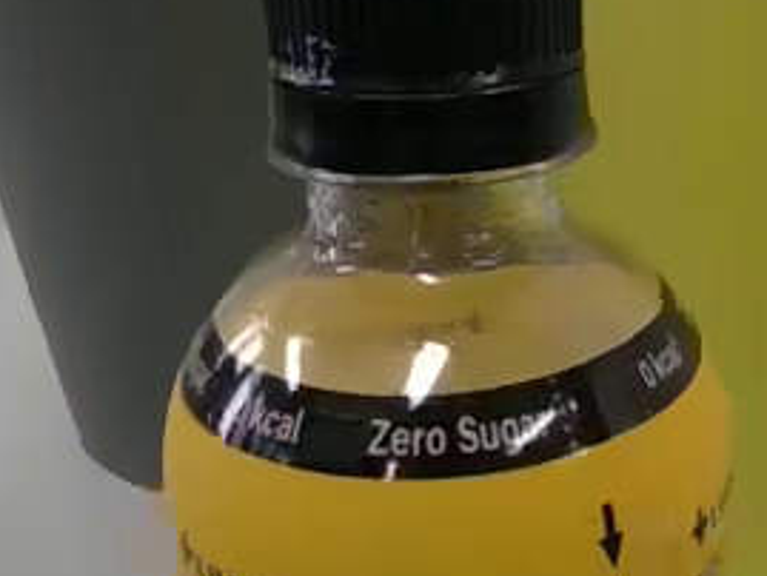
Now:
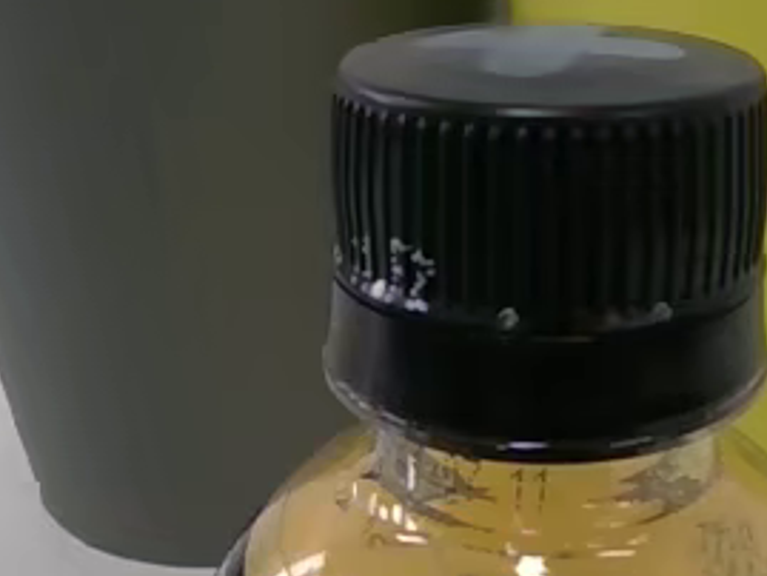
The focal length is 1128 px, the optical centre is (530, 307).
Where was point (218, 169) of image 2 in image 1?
[243, 114]
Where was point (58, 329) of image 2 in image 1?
[96, 269]
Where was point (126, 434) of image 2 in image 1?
[160, 369]
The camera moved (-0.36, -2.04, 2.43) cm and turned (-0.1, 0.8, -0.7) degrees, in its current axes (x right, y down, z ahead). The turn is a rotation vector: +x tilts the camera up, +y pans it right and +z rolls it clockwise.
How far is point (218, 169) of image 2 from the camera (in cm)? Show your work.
Match in image 1: (243, 114)
Lens distortion: small
Without the rotation = (243, 114) rotated by (0.1, -0.8, 0.7) degrees = (228, 108)
Parallax in y = 108 − 169 = -61 px
Pixels from centre = 108 − 307 = -199 px
Depth = (focal length × move down − pixels from centre × move ahead) ÷ parallax = (1128 × (-2.04) − (-199) × 2.43) ÷ (-61) = (-2301.12 − (-483.57)) ÷ (-61) = -1817.55 ÷ (-61) = 29.8 cm
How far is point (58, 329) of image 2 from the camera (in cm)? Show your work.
Match in image 1: (96, 269)
Lens distortion: small
Without the rotation = (96, 269) rotated by (0.1, -0.8, 0.7) degrees = (78, 261)
Parallax in y = 261 − 329 = -68 px
Pixels from centre = 261 − 307 = -46 px
Depth = (focal length × move down − pixels from centre × move ahead) ÷ parallax = (1128 × (-2.04) − (-46) × 2.43) ÷ (-68) = (-2301.12 − (-111.78)) ÷ (-68) = -2189.34 ÷ (-68) = 32.2 cm
